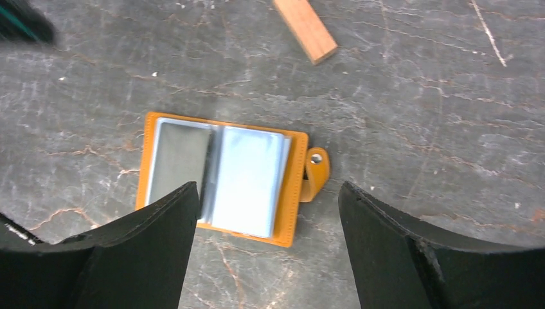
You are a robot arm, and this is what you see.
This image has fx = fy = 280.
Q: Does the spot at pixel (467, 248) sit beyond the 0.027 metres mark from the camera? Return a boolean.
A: True
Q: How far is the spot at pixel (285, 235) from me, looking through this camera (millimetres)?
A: About 247 millimetres from the camera.
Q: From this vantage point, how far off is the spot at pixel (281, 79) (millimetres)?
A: Close to 266 millimetres.
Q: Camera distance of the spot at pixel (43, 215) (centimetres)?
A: The camera is 29.4 centimetres from the spot at pixel (43, 215).
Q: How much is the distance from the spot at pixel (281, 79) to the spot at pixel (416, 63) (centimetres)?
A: About 12.4 centimetres, straight-line.
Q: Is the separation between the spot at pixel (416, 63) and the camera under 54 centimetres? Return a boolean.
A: True
